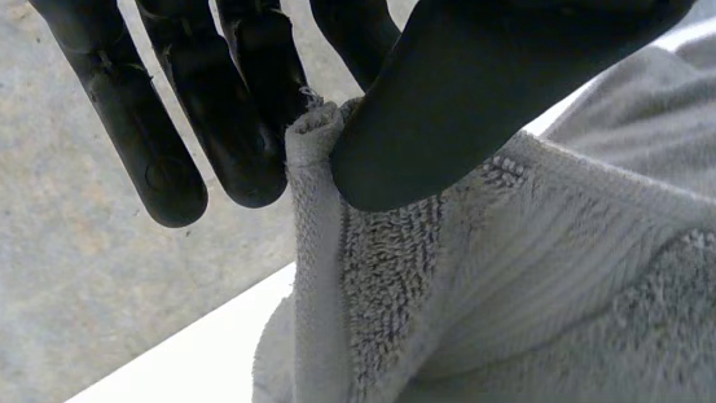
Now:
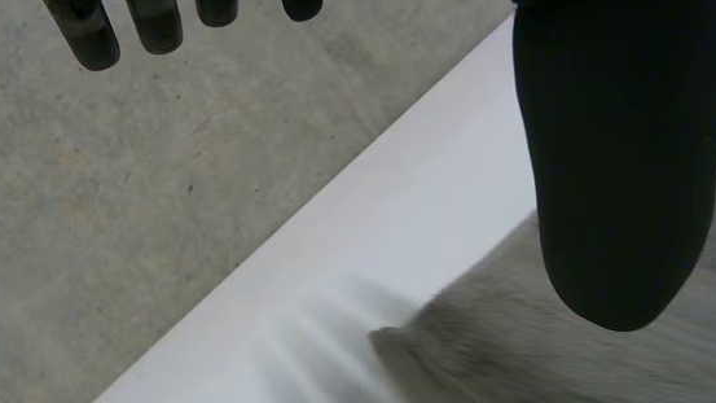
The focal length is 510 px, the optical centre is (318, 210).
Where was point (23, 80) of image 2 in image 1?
[70, 118]
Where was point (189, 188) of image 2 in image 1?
[187, 232]
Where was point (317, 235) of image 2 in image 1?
[287, 293]
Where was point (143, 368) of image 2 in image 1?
[109, 384]
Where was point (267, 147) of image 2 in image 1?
[261, 210]
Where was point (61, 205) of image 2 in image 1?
[74, 225]
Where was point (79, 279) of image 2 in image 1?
[73, 292]
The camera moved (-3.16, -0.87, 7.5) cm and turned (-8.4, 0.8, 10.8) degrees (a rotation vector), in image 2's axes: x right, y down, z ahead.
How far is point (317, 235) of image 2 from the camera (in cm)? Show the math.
Same point in image 1: (287, 293)
Lens distortion: small
Without the rotation = (287, 293) rotated by (8.4, -0.8, -10.8) degrees = (289, 223)
Disparity in x = 289 - 317 = -28 px
Pixels from centre = 289 - 318 = -29 px
Depth = (focal length * move right - pixels from centre * move ahead) / disparity = (510 * (-3.16) - (-29) * 7.5) / (-28) = (-1611.6 - (-217.5)) / (-28) = -1394.1 / (-28) = 49.8 cm
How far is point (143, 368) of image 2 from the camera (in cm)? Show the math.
Same point in image 1: (109, 384)
Lens distortion: small
Without the rotation = (109, 384) rotated by (8.4, -0.8, -10.8) degrees = (138, 340)
Disparity in y = 340 - 368 = -28 px
Pixels from centre = 340 - 210 = 130 px
Depth = (focal length * move down - pixels from centre * move ahead) / disparity = (510 * (-0.87) - 130 * 7.5) / (-28) = (-443.7 - 975) / (-28) = -1418.7 / (-28) = 50.7 cm
